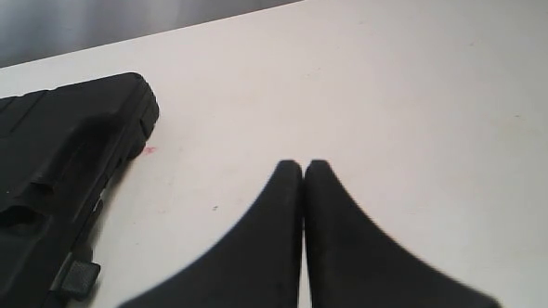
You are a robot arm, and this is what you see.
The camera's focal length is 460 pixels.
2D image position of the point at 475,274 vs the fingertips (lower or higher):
lower
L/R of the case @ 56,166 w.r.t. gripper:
left
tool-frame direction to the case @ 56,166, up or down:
down
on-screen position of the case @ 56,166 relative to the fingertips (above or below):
above
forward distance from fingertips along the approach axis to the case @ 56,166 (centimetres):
25
